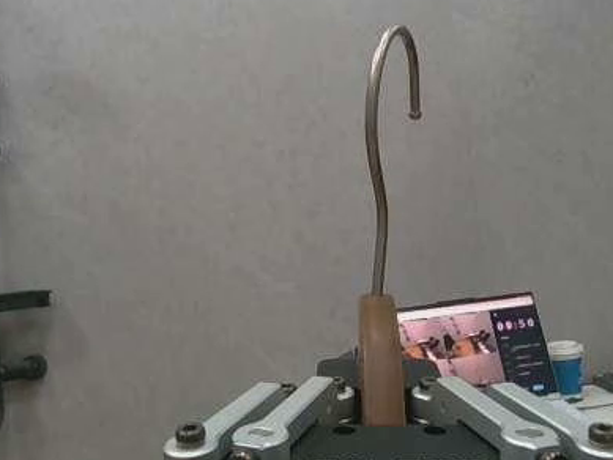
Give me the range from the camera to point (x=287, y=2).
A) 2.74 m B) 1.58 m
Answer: B
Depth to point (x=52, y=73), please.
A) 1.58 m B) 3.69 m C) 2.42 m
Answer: A
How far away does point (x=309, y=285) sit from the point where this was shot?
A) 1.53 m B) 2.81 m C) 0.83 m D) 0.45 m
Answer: A
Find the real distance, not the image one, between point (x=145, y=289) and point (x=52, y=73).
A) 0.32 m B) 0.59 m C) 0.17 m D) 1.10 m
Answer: B
